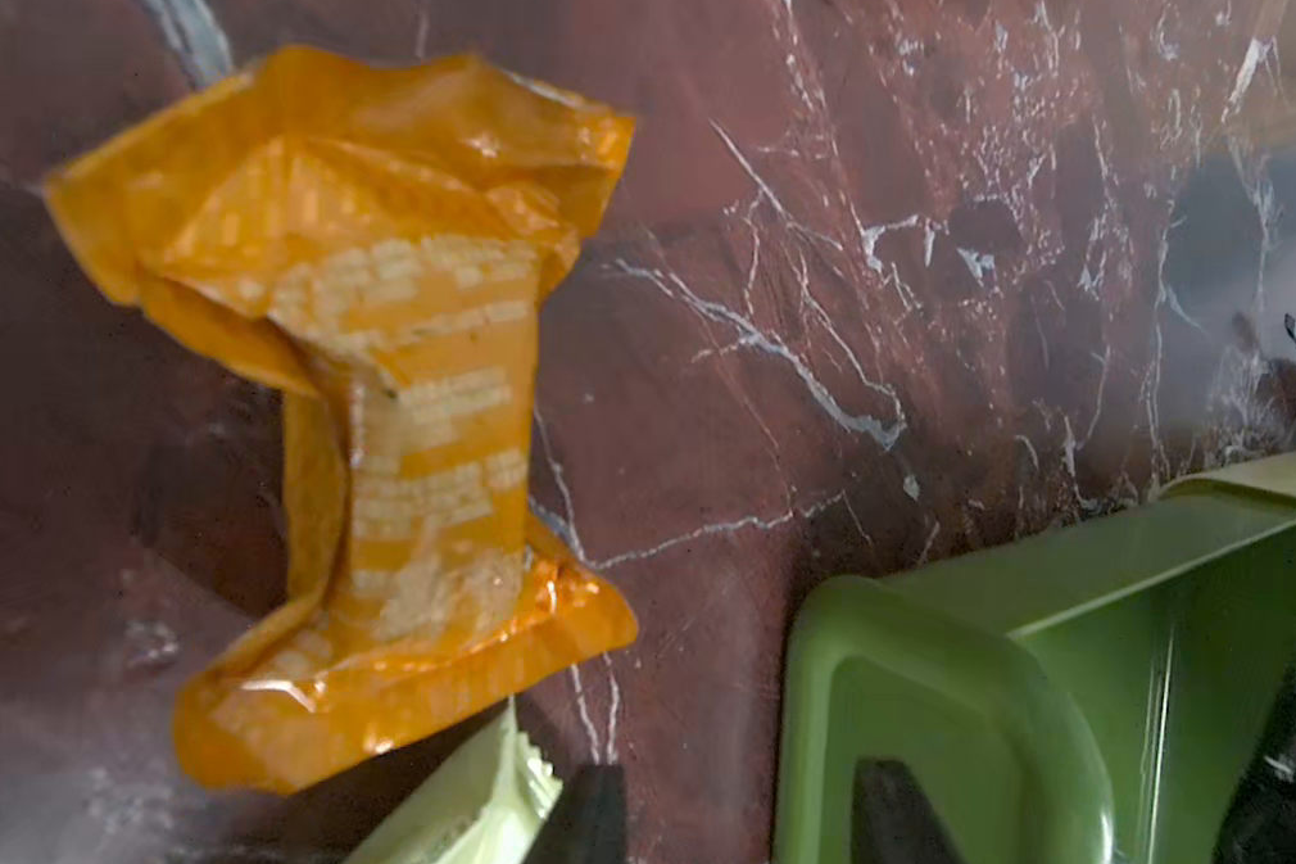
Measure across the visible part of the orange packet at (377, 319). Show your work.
True size ≈ 8.5 cm
Edge pixels: (314, 48), (470, 715)
Size in the image = sqrt((470 - 314)^2 + (715 - 48)^2) = 685 px
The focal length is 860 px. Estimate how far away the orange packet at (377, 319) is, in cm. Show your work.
Distance from the camera = focal length * true size / size in the image = 860 * 8.5 / 685 = 10.7 cm
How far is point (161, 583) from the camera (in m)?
0.112
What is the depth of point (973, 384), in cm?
23.2
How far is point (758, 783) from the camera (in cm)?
18.9
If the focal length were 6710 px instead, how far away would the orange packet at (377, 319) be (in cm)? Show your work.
Distance from the camera = focal length * true size / size in the image = 6710 * 8.5 / 685 = 83.3 cm
